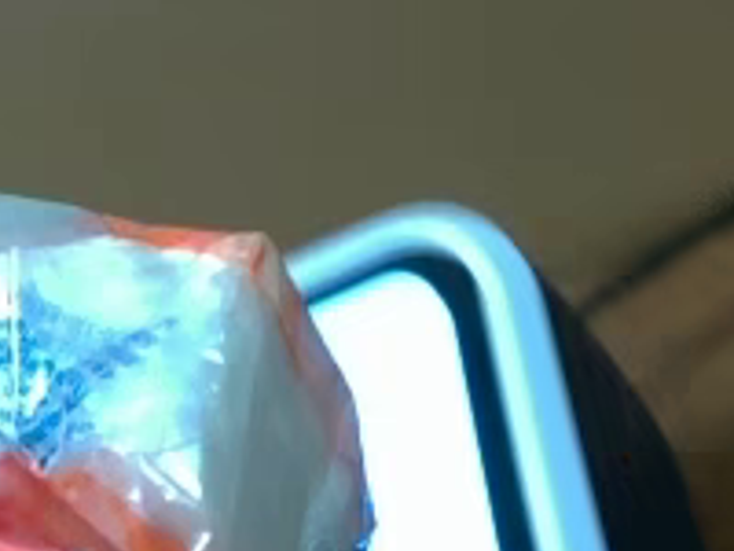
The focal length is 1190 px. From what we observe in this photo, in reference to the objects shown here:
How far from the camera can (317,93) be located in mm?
271

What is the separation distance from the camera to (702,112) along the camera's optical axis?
26.1cm

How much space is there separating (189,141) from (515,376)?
13.0 centimetres

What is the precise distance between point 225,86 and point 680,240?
0.114 m

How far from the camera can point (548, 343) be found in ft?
0.614

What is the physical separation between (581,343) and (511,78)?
0.272 feet

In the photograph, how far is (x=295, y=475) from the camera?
3.69 inches

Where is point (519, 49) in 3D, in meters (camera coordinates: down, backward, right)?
(-0.049, -0.255, 0.032)

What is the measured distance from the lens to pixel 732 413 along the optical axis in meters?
0.262

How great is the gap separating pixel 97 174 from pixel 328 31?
7.9 centimetres

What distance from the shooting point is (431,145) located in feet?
0.912

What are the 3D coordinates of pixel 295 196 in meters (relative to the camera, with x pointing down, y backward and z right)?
(-0.020, -0.296, -0.018)

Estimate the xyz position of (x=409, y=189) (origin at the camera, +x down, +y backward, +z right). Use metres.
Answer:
(-0.021, -0.289, 0.010)

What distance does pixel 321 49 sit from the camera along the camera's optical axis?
0.261 m

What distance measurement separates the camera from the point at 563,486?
0.176m

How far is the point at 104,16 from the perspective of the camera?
261 millimetres

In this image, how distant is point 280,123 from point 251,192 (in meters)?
0.025
